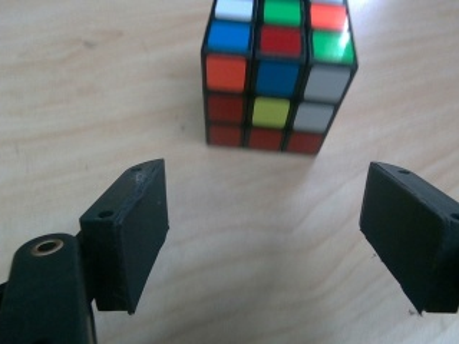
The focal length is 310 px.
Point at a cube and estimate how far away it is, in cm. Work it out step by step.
Location: (277, 70)
Edges: (202, 77), (353, 77)
Apparent size = 353 - 202 = 151 px
Physical size: about 5.6 cm
Depth = focal length * physical size / apparent size = 310 * 5.6 / 151 = 11.5 cm
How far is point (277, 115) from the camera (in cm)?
13.3
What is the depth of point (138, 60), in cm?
18.7
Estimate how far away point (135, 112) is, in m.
0.166
